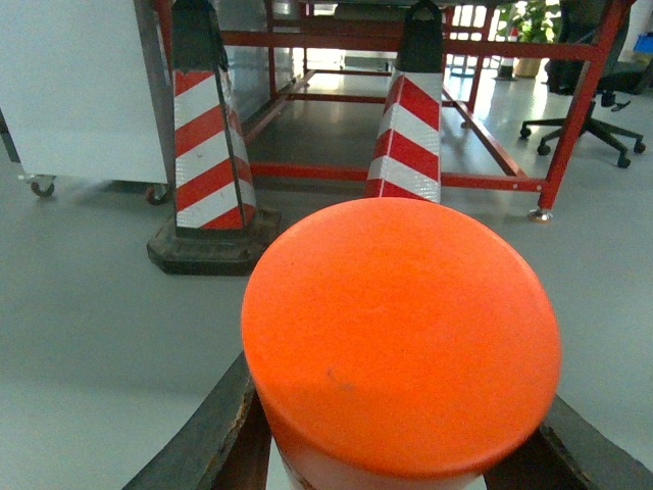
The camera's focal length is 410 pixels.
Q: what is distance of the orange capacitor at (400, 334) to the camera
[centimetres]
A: Its depth is about 6.1 centimetres.
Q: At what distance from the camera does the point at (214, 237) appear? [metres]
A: Roughly 1.141 metres from the viewpoint.
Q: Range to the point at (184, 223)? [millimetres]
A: Roughly 1121 millimetres.
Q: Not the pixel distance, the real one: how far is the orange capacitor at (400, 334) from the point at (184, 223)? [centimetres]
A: My estimate is 114.4 centimetres.
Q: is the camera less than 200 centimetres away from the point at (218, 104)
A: yes
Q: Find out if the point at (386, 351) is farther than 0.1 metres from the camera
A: no
